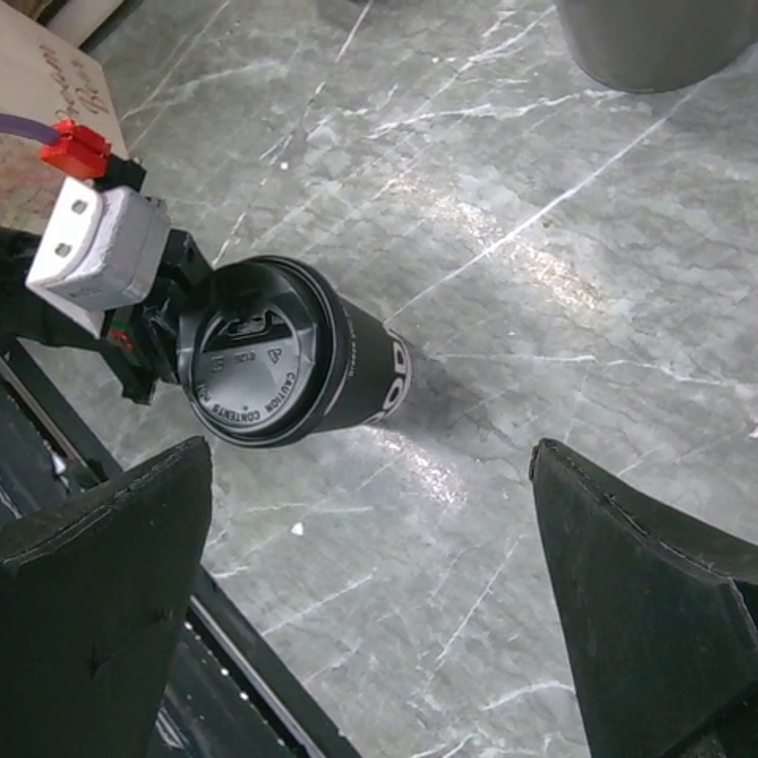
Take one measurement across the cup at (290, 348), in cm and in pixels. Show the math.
Actual size ≈ 7.4 cm
Endpoints: (266, 256), (312, 433)
Apparent size = √((312 − 266)² + (433 − 256)²) = 183 px
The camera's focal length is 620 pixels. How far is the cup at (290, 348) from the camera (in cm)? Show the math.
Distance from the camera = focal length × actual size ÷ apparent size = 620 × 7.4 ÷ 183 = 25.1 cm
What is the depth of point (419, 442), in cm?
36.5
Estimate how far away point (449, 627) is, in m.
0.347
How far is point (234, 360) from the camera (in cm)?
25.1
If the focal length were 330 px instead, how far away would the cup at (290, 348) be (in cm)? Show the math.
Distance from the camera = focal length × actual size ÷ apparent size = 330 × 7.4 ÷ 183 = 13.3 cm
